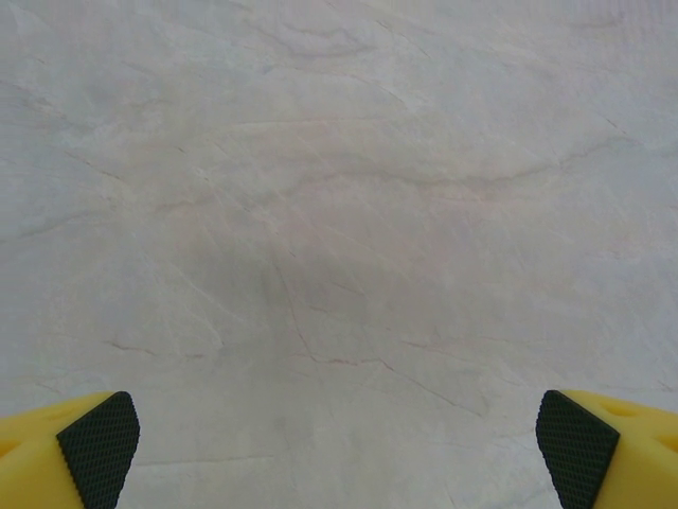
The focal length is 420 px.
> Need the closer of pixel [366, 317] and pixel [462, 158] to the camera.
pixel [366, 317]
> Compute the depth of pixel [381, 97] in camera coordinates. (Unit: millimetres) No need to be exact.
296
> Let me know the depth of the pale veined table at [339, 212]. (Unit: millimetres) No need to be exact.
255
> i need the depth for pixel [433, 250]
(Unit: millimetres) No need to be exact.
252
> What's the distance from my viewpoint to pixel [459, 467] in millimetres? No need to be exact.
205
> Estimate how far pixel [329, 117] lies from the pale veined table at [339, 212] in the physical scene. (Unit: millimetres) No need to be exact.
74
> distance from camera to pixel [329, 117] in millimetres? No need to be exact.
284
